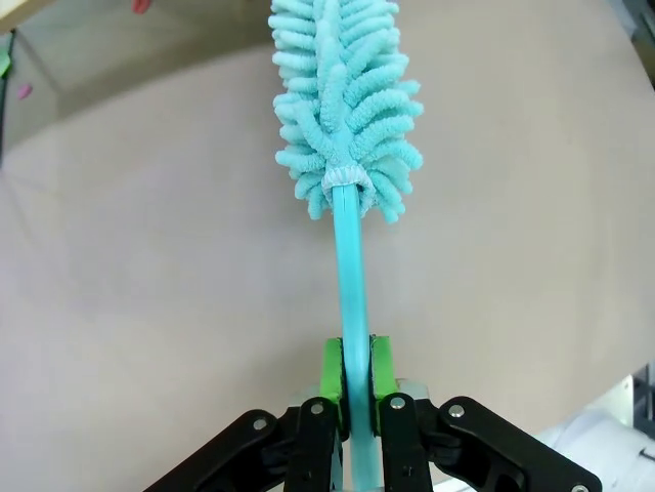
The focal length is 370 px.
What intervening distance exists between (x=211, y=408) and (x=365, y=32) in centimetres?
27.8

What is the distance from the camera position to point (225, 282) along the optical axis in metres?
0.278

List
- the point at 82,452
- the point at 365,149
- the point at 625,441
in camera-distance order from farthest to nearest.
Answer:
the point at 625,441
the point at 82,452
the point at 365,149

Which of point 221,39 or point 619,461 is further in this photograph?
point 619,461

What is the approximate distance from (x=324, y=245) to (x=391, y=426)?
202mm

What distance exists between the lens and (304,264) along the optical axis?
0.284 metres

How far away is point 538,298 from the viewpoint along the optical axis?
0.299 metres

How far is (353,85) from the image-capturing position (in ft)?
0.420

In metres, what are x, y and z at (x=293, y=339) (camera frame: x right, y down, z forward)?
(-0.030, 0.067, 0.280)

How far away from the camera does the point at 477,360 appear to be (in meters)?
0.291

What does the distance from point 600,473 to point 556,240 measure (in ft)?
1.086

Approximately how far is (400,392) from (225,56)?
0.305 metres

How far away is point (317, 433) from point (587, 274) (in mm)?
335

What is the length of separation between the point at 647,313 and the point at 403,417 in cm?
40.8

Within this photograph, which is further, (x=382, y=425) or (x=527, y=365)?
(x=527, y=365)

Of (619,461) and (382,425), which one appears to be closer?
(382,425)

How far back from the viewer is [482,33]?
31.2cm

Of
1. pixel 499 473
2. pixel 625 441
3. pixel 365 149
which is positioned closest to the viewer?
pixel 499 473

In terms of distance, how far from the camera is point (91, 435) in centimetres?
25.8

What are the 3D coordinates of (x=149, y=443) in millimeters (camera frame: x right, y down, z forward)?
(-156, 163, 263)

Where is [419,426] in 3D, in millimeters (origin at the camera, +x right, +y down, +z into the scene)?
(24, 48, 93)

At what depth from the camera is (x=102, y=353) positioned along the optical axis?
26.5 centimetres

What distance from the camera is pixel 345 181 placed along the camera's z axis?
0.432 ft
